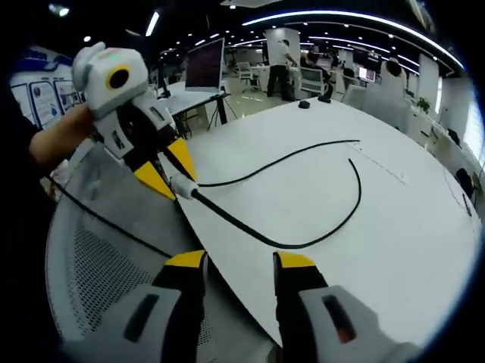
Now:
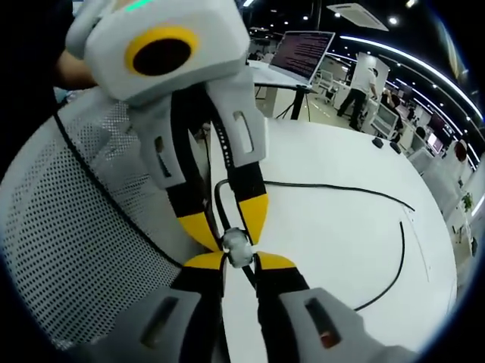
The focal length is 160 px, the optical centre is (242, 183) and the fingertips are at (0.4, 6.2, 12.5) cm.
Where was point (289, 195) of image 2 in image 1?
[240, 185]
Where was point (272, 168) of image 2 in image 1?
[220, 171]
